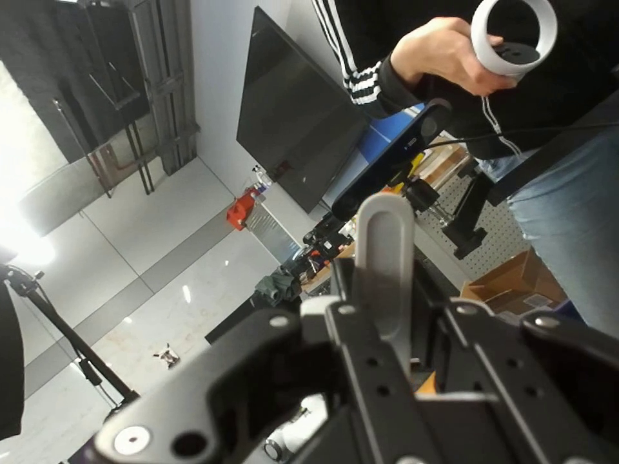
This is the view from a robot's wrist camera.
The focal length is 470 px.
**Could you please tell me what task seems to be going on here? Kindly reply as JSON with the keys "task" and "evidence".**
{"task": "possibly a person operating or testing a robot by hand-held controller", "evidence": "someone is holding a device with a white ring near the robot's gripper in a workshop-like room"}

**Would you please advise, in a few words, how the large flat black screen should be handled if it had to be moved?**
Grip its edges; avoid pressing the screen.

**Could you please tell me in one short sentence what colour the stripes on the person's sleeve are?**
The stripes on the sleeve are white.

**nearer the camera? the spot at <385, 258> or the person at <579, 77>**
The spot at <385, 258>.

